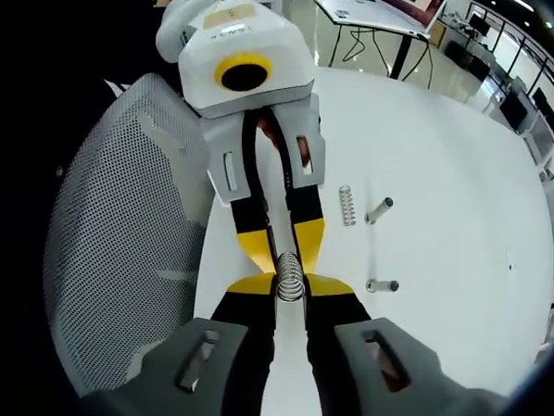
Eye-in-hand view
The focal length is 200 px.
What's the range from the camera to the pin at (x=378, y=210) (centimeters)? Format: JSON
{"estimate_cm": 20.5}
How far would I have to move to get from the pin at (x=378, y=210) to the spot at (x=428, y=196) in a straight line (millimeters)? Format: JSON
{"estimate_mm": 139}
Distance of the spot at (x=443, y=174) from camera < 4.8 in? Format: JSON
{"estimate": false}
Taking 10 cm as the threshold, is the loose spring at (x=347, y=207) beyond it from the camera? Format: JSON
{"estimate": true}
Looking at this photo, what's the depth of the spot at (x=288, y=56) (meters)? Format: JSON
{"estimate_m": 0.068}
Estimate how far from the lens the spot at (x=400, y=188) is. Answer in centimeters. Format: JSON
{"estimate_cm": 25.8}
